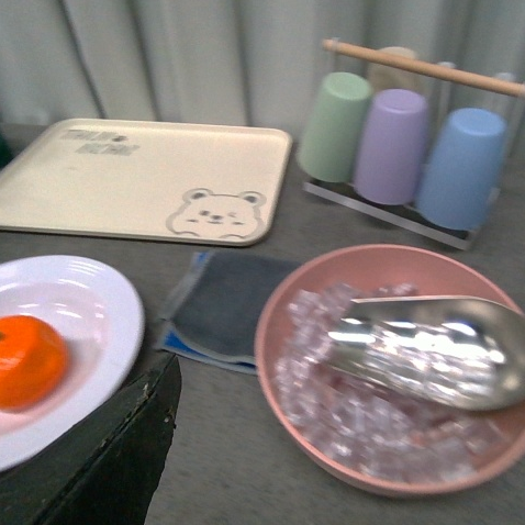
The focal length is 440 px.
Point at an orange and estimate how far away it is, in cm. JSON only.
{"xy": [14, 355], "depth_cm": 34.3}
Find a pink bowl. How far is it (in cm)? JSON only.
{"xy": [364, 266], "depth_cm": 38.2}
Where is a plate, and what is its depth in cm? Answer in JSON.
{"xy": [88, 300], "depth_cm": 43.4}
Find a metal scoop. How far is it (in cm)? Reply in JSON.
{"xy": [461, 352], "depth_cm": 31.0}
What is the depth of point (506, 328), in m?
0.306
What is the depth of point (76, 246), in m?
0.519
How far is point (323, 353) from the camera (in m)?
0.333
